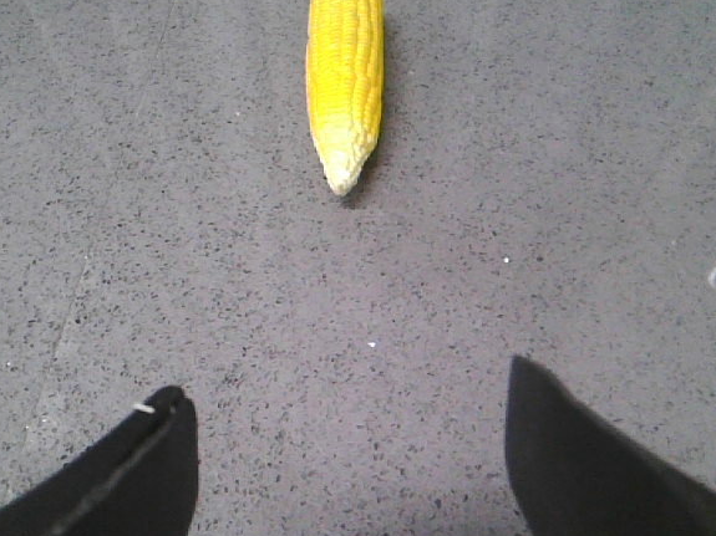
**Please tell me whether point (240, 449) or point (387, 271) is farther from the camera.**
point (387, 271)

**which one closer to camera, point (617, 78) or point (242, 325)?**
point (242, 325)

**What depth would a depth sensor at the camera report for point (457, 289) (metres)?**
0.311m

**For the log: distance between point (650, 255) and point (242, 325) (metres)?**
0.213m

